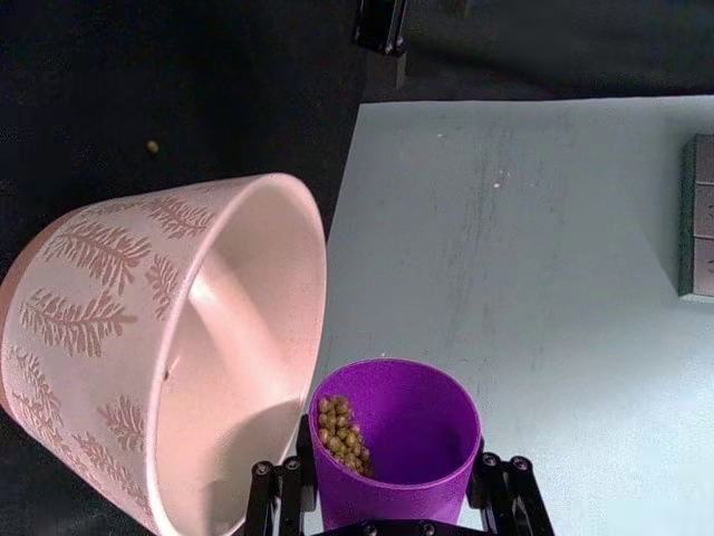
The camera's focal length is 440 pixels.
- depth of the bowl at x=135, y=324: 11 cm.
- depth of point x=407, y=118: 83 cm.
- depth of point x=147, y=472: 11 cm.
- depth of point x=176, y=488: 16 cm.
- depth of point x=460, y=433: 15 cm.
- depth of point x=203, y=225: 12 cm.
